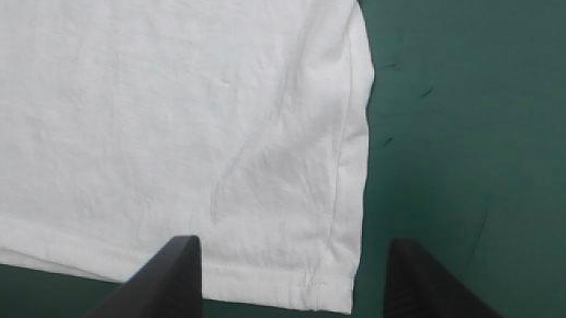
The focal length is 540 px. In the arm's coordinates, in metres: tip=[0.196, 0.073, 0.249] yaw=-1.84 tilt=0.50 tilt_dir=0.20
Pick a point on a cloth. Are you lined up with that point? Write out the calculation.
Cloth: pixel (155, 74)
Spot straight below the gripper: (362, 220)
Error right in the picture ≈ -0.119 m
Error up in the picture ≈ 0.079 m
Picture right, in the arm's axes = (cos(yaw), sin(yaw)) = (cos(-1.84), sin(-1.84)) = (-0.266, -0.964)
Picture up, in the arm's axes = (-sin(yaw), cos(yaw)) = (0.964, -0.266)
Move = error right × picture right + error up × picture up = -0.119 × (-0.266, -0.964) + 0.079 × (0.964, -0.266) = (0.108, 0.094) m
New position = tip + move = (0.196, 0.073) + (0.108, 0.094) = (0.304, 0.167) m
Length of the move = √(0.108² + 0.094²) = 0.143 m
Lined up (within 0.02 m)? 0.143 ≥ 0.02, so no
